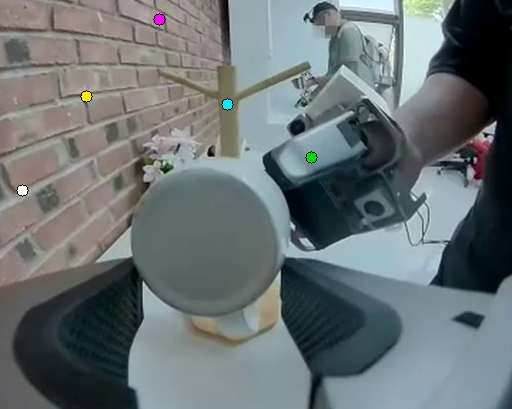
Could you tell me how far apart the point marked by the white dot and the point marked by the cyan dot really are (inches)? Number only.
12.6

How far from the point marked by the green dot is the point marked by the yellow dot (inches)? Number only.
16.3

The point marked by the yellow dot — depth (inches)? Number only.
11.3

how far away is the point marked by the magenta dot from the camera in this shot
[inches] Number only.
17.6

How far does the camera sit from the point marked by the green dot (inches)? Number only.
4.9

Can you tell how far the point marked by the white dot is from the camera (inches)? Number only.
8.0

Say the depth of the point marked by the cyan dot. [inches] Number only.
7.4

